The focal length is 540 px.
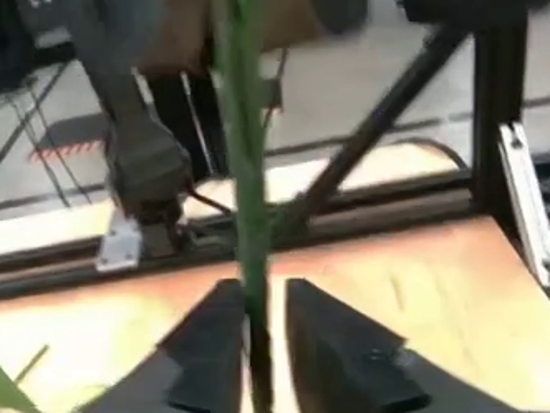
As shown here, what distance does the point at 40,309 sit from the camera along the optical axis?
606 mm

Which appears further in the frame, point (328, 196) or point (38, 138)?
point (38, 138)

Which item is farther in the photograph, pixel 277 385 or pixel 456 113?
pixel 456 113

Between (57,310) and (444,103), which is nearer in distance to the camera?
(57,310)

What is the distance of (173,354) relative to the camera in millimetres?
72

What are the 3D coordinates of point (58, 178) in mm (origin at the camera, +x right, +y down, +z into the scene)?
(-1188, -155, 2839)

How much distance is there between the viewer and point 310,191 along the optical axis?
0.592 metres

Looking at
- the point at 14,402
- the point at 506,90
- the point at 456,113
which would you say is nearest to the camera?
the point at 14,402

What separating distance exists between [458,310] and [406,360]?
46.7cm

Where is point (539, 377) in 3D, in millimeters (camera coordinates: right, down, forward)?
(205, 134, 441)

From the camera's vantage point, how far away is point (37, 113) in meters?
3.701

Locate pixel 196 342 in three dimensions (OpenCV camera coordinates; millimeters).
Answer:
(-11, 20, 76)

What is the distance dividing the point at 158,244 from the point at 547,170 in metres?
0.442

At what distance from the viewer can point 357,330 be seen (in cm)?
8.3

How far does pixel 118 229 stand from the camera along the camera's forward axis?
2.194ft

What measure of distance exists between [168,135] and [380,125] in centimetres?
21.3

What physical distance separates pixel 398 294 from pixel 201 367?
491mm

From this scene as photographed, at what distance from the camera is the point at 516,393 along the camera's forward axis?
16.98 inches

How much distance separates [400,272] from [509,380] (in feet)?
0.496

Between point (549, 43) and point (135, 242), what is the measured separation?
9.835 feet

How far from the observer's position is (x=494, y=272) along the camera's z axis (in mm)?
542

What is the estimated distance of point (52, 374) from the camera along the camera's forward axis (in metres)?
0.520

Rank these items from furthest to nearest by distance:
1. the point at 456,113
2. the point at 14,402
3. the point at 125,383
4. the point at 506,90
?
the point at 456,113 > the point at 506,90 > the point at 14,402 > the point at 125,383
